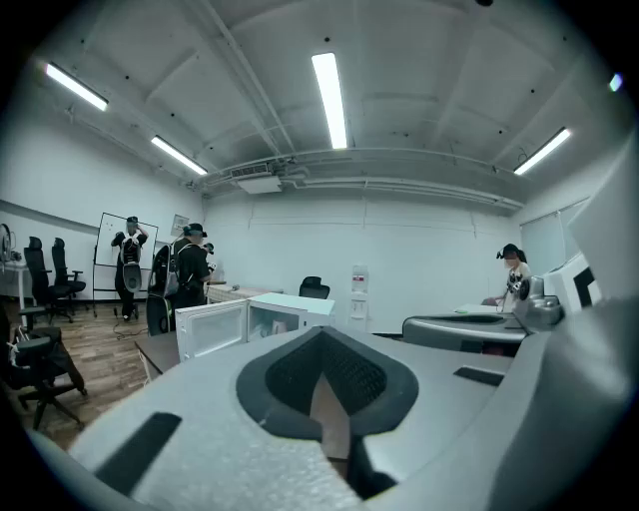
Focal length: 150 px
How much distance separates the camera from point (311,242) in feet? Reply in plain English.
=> The depth of point (311,242) is 9.8 ft.
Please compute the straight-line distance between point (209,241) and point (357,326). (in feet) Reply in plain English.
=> The real-world distance between point (209,241) and point (357,326) is approximately 13.6 ft.
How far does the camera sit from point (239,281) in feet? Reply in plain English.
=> In this image, the depth of point (239,281) is roughly 10.5 ft.
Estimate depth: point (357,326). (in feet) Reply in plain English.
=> From where the picture was taken, point (357,326) is about 7.6 ft away.
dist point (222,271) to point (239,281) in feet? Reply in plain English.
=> A string stretched from point (222,271) to point (239,281) would measure 2.0 ft.
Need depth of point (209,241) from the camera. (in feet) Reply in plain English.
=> Point (209,241) appears at a camera distance of 11.7 ft.
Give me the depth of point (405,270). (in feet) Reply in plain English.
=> The distance between the lens and point (405,270) is 8.4 ft.
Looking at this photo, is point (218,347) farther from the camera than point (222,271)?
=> nope
